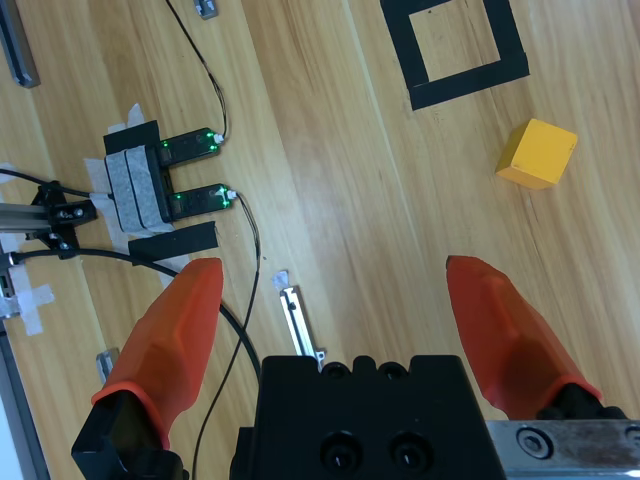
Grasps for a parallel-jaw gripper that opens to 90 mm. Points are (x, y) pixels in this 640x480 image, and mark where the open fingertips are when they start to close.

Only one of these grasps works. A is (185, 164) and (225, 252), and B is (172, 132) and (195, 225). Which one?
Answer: B

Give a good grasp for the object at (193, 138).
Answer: [[163, 134], [189, 228]]

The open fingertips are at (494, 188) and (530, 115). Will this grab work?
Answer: Yes

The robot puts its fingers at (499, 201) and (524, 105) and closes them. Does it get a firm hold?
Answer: Yes

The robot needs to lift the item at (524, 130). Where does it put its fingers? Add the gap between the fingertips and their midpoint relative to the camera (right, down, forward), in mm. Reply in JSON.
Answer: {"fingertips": [[480, 141], [575, 174]], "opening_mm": 81, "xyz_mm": [174, -75, 325]}

